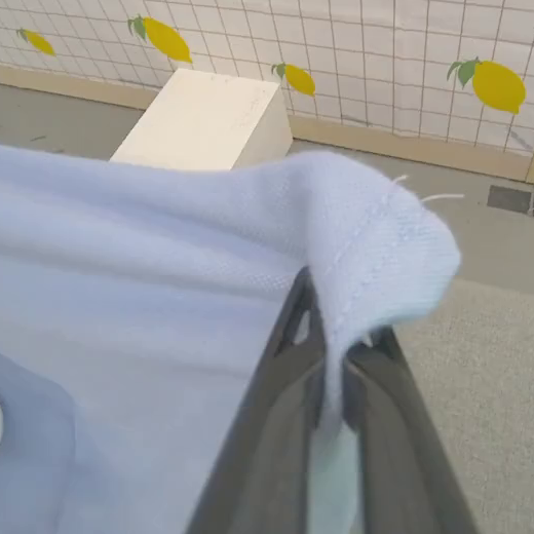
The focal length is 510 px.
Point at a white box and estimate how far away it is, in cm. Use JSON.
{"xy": [207, 122], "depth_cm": 88.8}
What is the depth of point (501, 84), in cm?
77.5
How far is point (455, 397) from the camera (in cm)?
36.2
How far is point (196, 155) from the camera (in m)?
0.838
